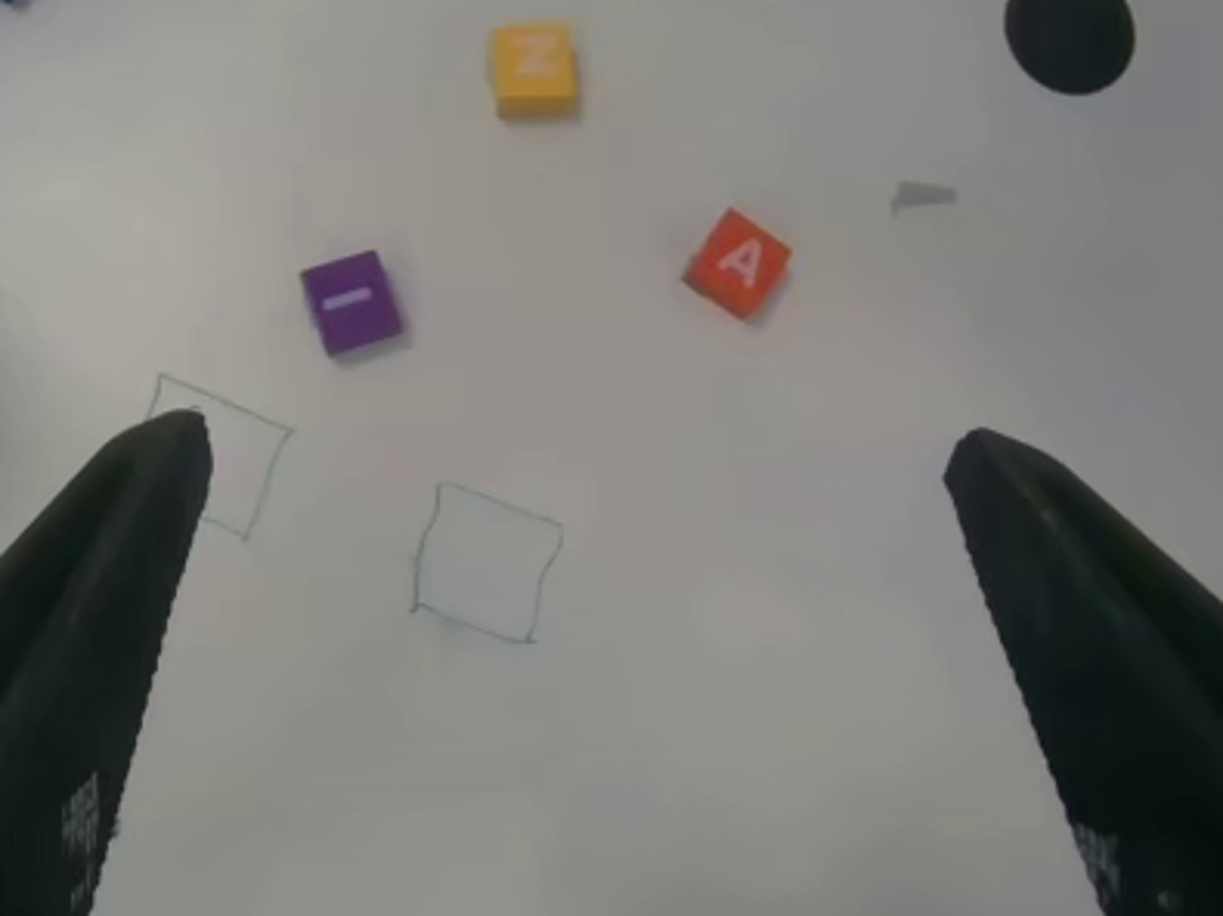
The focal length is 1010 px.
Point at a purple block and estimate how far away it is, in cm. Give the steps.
Location: (354, 301)
Edge pixels: (338, 262), (366, 344)
Size in pixels = √((366 - 338)² + (344 - 262)²) = 87 px
Physical size ≈ 3.2 cm
Distance = focal length × physical size / size in pixels = 1010 × 3.2 / 87 = 37.1 cm
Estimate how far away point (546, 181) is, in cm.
39.5
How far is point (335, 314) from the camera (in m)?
0.365
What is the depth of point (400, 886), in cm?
36.4
